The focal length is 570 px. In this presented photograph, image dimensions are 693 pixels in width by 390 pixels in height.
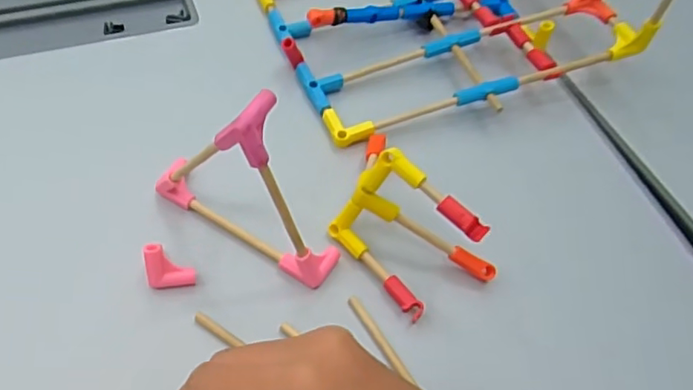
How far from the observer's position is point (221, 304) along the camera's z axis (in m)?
0.30

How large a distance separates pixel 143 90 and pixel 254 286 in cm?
18.7

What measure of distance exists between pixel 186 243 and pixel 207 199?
0.100 ft

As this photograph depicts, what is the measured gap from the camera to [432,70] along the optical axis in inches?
16.46

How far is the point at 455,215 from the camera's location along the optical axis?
11.46 inches

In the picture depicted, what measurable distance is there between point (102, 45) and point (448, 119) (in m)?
0.25

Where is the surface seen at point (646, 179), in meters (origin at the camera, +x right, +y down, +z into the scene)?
(0.180, -0.008, 0.394)

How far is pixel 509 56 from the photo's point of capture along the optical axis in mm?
443

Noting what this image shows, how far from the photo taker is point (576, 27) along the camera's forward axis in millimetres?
480

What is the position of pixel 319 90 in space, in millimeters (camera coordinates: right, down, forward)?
(-19, -68, 381)

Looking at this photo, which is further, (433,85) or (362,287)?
(433,85)

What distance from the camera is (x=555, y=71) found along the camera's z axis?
1.316 feet

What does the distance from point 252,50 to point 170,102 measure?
0.07m

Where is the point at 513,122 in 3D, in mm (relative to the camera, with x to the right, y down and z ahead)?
(107, -47, 412)

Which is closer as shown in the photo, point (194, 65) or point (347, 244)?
point (347, 244)

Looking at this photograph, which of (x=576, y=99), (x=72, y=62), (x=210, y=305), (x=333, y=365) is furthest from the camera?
(x=576, y=99)

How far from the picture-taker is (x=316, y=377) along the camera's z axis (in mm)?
203

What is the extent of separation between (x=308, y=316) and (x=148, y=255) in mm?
90

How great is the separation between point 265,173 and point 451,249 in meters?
0.12

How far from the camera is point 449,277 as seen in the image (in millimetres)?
330

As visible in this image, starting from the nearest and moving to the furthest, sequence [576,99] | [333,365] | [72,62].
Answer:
[333,365]
[72,62]
[576,99]

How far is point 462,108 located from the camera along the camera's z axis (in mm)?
406
